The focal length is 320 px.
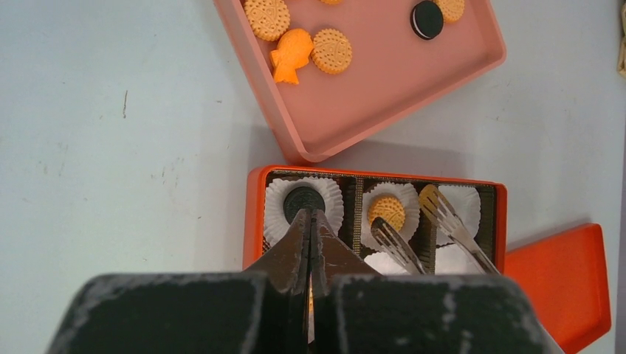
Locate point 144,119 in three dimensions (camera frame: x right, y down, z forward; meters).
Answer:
(-0.158, -0.054, 0.293)

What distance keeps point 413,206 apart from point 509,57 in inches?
12.20

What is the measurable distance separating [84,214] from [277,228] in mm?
172

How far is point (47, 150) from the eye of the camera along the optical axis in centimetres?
26.4

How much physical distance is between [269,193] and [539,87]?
49.5 cm

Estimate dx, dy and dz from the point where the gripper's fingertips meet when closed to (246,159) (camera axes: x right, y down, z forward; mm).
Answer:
(-69, -37, 181)

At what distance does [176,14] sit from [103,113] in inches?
4.61

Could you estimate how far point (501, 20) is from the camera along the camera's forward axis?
0.484m

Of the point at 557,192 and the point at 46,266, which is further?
the point at 557,192

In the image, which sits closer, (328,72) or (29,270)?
(29,270)

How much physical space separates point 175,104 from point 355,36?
215mm

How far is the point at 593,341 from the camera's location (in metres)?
0.557

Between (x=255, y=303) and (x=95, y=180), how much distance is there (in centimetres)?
30.7

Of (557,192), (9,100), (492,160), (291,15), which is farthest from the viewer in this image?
(557,192)

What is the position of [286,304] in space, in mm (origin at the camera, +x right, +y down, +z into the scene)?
(-4, 18, 46)

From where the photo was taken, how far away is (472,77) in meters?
0.412

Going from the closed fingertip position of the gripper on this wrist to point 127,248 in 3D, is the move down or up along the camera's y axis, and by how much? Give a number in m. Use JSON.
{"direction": "down", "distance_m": 0.046}

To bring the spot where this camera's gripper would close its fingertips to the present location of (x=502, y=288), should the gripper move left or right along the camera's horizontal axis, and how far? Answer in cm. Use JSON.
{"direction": "right", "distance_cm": 2.1}

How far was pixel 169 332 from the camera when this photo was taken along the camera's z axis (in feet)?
0.099

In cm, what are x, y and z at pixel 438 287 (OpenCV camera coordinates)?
(1.3, 1.1, 3.3)

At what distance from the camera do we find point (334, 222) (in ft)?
1.154

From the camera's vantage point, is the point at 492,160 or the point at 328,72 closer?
the point at 328,72

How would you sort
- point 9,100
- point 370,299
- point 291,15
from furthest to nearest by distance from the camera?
1. point 291,15
2. point 9,100
3. point 370,299

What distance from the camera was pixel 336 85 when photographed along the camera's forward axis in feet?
1.181

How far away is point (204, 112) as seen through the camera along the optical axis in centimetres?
31.4

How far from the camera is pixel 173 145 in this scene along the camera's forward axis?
0.993 ft

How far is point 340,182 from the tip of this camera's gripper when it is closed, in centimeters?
20.1
